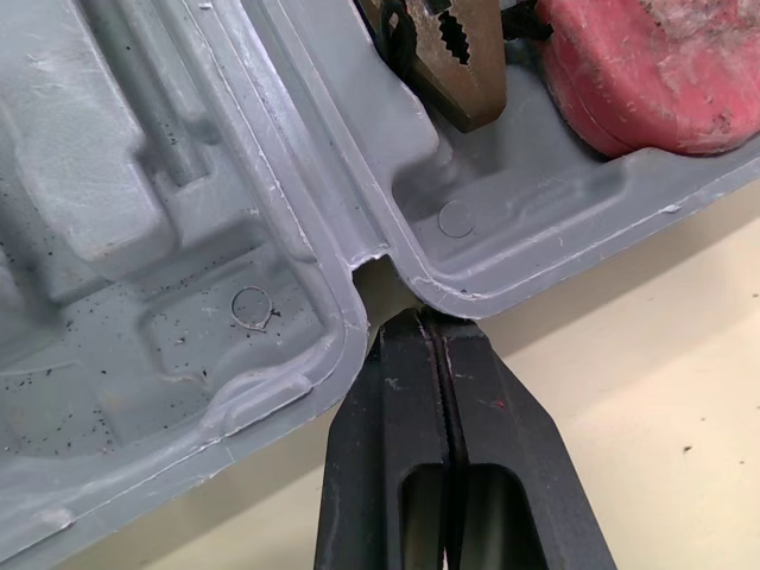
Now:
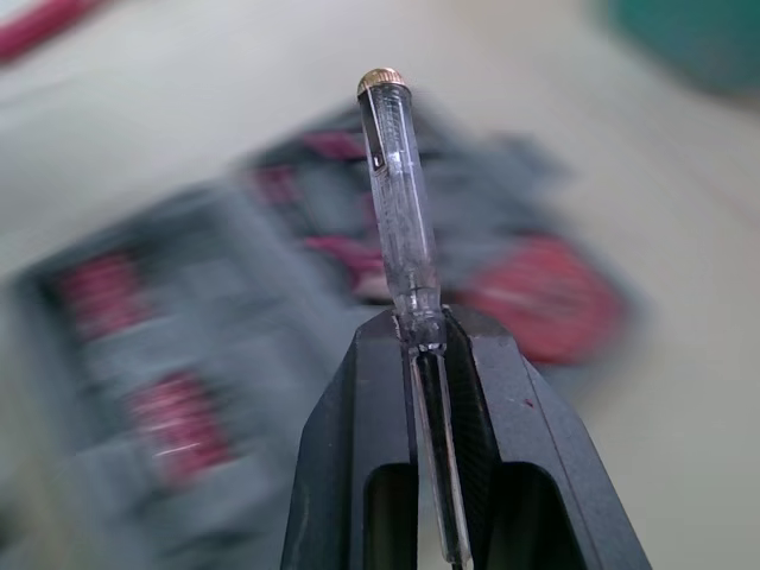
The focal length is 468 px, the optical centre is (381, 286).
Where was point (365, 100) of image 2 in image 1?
moved
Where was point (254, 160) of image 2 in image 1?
out of view
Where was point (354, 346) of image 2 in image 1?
on the gripper
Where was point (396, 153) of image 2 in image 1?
out of view
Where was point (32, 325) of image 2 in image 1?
out of view
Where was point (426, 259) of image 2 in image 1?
moved
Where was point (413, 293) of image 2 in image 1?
moved
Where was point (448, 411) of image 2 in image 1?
on the gripper
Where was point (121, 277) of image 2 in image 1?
out of view
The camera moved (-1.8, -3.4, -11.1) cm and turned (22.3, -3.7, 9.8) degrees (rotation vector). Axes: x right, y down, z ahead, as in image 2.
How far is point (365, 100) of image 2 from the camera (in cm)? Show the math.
Same point in image 1: it moved, so can't triangulate
Depth by eye: about 11.2 cm
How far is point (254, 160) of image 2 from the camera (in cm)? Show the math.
Same point in image 1: out of view, so can't triangulate
Depth by eye: about 25.9 cm
